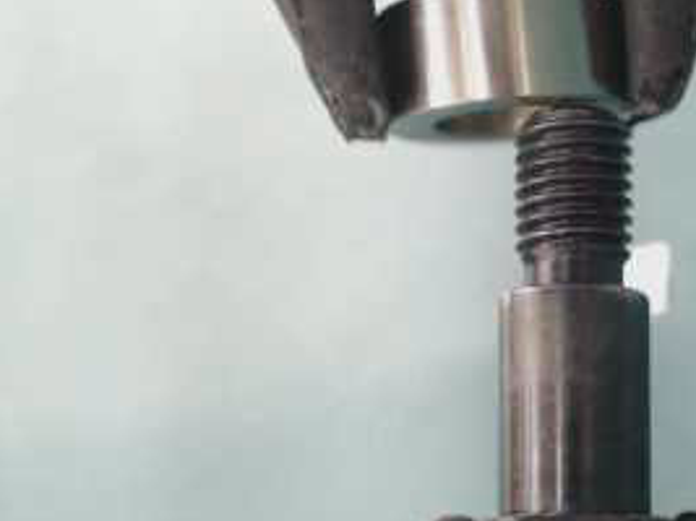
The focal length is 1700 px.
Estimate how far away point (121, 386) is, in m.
0.315
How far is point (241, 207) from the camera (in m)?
0.333
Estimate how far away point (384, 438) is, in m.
0.300
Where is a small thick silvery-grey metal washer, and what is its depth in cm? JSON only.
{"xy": [480, 53], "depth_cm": 15.6}
